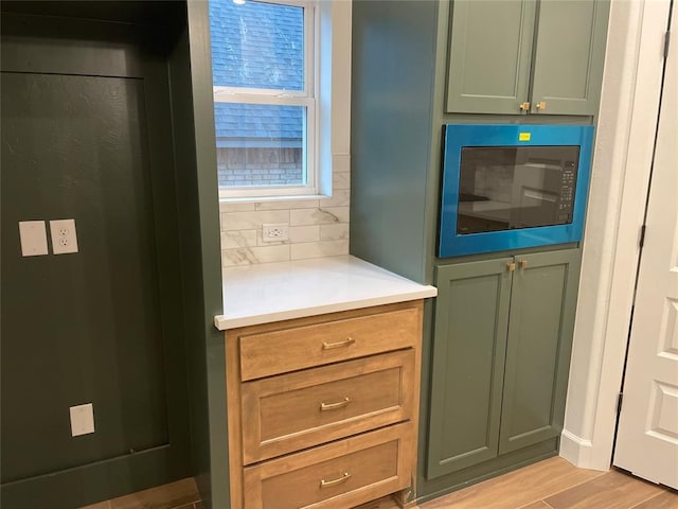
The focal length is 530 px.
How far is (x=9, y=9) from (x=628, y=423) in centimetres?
283

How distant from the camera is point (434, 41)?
1.78m

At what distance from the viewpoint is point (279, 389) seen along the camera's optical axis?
1.73 m

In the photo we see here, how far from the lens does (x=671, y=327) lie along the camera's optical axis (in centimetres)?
215

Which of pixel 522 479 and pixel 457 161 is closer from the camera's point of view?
pixel 457 161

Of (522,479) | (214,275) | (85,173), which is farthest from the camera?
(522,479)

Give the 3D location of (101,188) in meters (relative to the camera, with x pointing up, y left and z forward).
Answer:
(0.24, 0.88, 1.95)

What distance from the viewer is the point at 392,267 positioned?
6.97ft

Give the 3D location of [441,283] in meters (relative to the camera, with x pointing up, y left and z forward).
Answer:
(-0.11, -0.38, 1.96)

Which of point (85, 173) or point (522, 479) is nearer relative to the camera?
point (85, 173)

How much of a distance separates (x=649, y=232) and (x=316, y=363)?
1.47m

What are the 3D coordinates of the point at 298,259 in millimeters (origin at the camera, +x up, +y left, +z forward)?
(-21, 181, 2346)

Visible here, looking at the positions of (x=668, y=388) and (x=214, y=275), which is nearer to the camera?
(x=214, y=275)

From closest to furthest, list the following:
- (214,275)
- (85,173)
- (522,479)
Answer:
1. (214,275)
2. (85,173)
3. (522,479)

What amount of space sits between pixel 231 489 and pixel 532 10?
1.97 meters

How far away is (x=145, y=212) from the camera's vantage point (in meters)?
2.03

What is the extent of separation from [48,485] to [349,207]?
165 centimetres

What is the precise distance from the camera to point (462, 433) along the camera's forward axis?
2.15 m

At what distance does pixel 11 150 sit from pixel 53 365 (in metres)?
0.80

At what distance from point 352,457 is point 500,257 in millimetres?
946

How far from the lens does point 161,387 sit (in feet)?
7.19

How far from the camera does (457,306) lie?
202 centimetres

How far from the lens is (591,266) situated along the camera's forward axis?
224 centimetres
